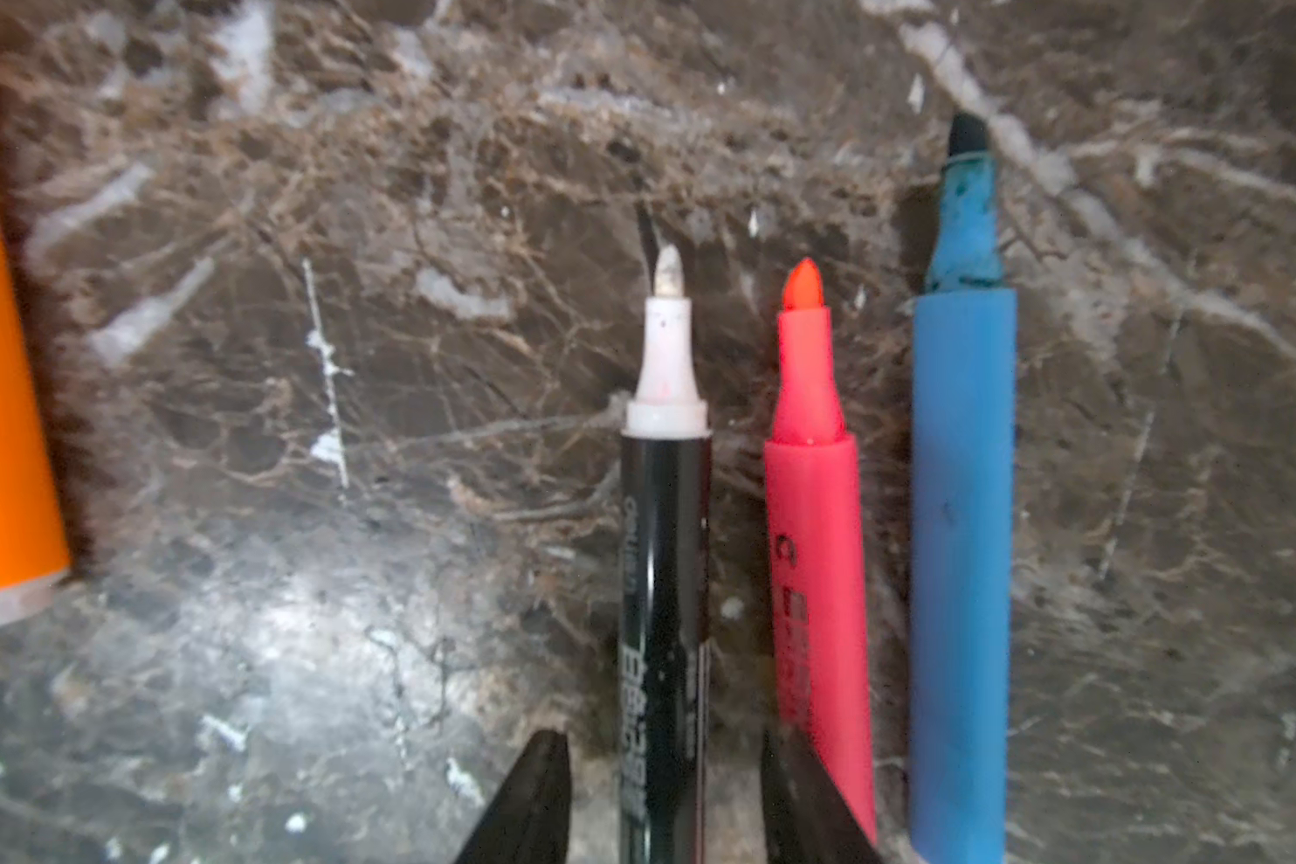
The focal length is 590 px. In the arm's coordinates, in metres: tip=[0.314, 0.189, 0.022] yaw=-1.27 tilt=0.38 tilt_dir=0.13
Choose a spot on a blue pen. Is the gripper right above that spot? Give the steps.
Blue pen: at (961, 584)
Where the gripper would land: (667, 761)
Offset right in the image ≈ 0.047 m
Offset up in the image ≈ 0.027 m
Image right, in the arm's axes = (cos(yaw), sin(yaw)) = (cos(-1.27), sin(-1.27)) = (0.296, -0.955)
Image up, in the arm's axes = (-sin(yaw), cos(yaw)) = (0.955, 0.296)
Move = offset right × image right + offset up × image up = 0.047 × (0.296, -0.955) + 0.027 × (0.955, 0.296) = (0.040, -0.037) m
Goal = tip + move = (0.314, 0.189) + (0.040, -0.037) = (0.354, 0.152) m
Distance to move = √(0.040² + (-0.037)²) = 0.054 m
Lined up (within 0.02 m)? 0.054 ≥ 0.02, so no
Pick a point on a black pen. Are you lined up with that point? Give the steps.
Black pen: at (665, 632)
Where the gripper would land: (667, 761)
Offset right in the image ≈ -0.001 m
Offset up in the image ≈ 0.023 m
Image right, in the arm's axes = (cos(yaw), sin(yaw)) = (cos(-1.27), sin(-1.27)) = (0.296, -0.955)
Image up, in the arm's axes = (-sin(yaw), cos(yaw)) = (0.955, 0.296)
Move = offset right × image right + offset up × image up = -0.001 × (0.296, -0.955) + 0.023 × (0.955, 0.296) = (0.022, 0.008) m
Goal = tip + move = (0.314, 0.189) + (0.022, 0.008) = (0.336, 0.197) m
Distance to move = √(0.022² + 0.008²) = 0.023 m
Lined up (within 0.02 m)? 0.023 ≥ 0.02, so no
